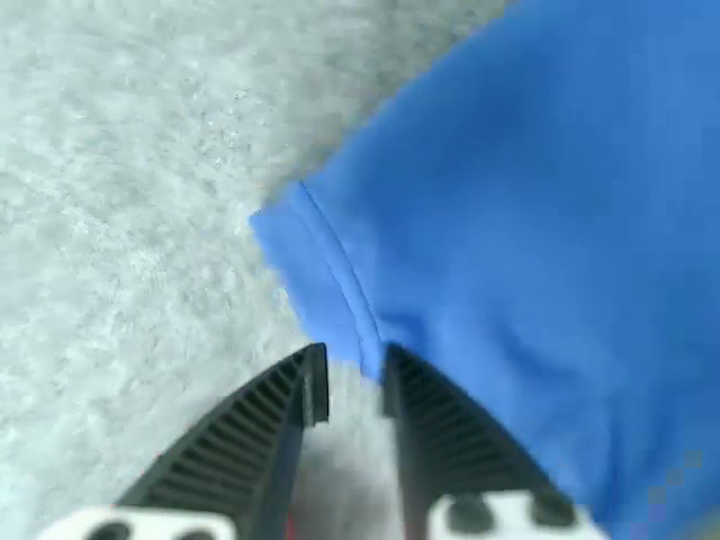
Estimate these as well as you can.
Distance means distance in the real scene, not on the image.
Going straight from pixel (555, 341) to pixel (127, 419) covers 19 cm.
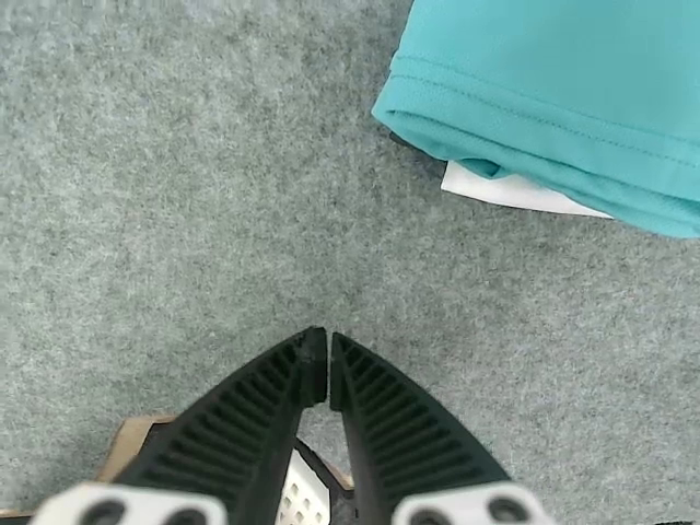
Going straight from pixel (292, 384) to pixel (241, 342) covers 14 cm.
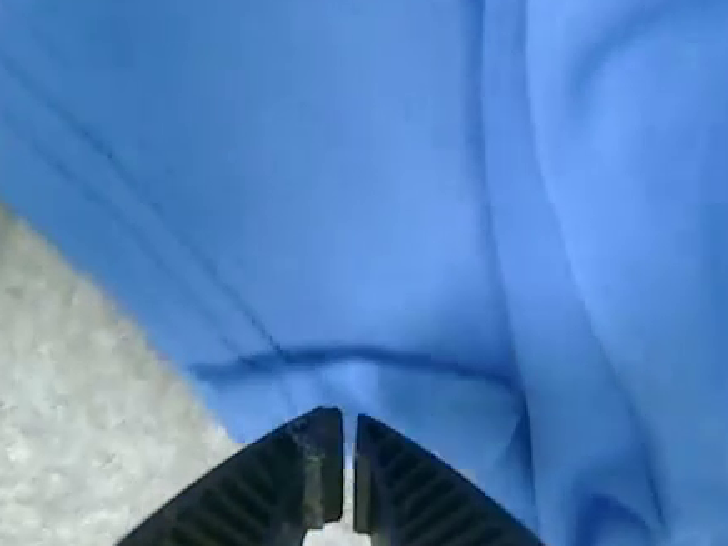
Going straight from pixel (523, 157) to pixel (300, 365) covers 6 cm.
